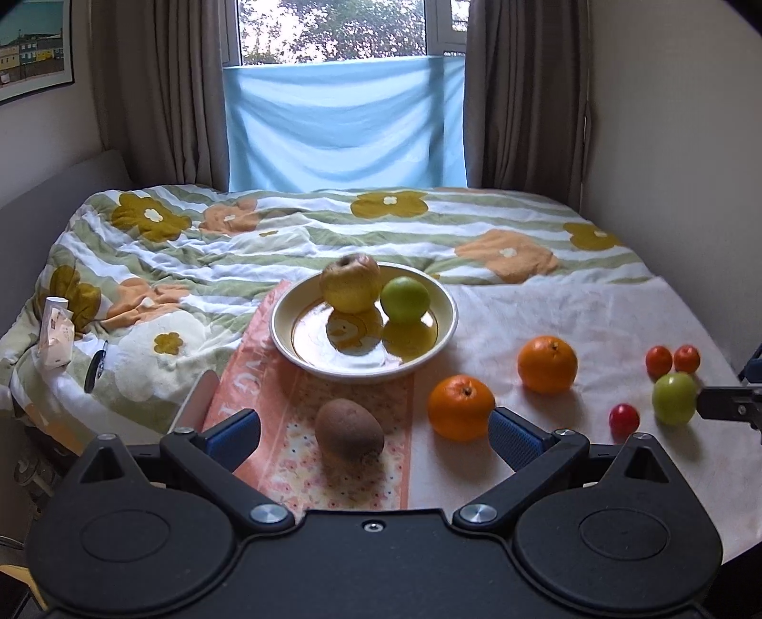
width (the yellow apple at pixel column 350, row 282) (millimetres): 67
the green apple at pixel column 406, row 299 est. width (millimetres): 53
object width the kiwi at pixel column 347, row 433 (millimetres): 57
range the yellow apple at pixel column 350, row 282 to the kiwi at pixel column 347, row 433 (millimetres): 175
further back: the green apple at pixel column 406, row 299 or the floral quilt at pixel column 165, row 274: floral quilt
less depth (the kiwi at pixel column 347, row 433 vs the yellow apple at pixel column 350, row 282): kiwi
